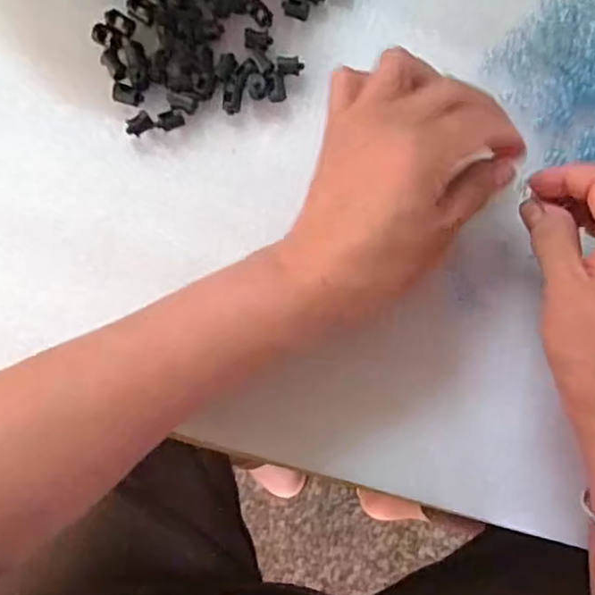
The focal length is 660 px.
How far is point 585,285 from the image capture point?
29.8cm

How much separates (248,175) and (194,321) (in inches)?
4.26

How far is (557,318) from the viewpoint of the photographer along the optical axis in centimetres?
30.9

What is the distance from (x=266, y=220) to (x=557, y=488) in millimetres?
223

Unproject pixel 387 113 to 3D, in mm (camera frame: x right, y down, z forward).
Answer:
(45, -83, 319)

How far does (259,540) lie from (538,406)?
574 mm

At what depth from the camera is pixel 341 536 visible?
0.832 meters

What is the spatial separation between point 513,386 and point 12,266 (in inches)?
11.05

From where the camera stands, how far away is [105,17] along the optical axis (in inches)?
15.02

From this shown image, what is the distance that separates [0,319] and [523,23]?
327mm

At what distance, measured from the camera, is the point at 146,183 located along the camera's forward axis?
1.238 ft

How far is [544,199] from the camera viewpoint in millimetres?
326

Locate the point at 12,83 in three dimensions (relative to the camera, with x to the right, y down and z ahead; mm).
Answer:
(-142, -105, 378)

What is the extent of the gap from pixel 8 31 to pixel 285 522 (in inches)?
25.27

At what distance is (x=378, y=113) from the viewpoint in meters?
0.320

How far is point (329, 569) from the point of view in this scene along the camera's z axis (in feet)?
2.708

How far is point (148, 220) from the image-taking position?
377 millimetres

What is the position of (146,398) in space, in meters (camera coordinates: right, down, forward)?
(-0.065, 0.047, 0.298)
